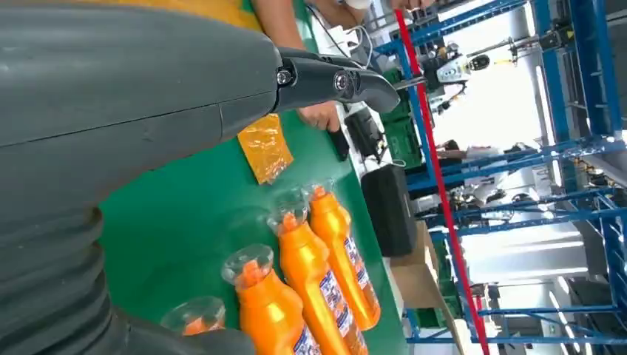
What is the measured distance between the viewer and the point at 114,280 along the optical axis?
271 millimetres

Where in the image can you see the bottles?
(326, 274)

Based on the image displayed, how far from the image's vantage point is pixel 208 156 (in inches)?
16.08

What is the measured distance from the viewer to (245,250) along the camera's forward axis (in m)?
0.392
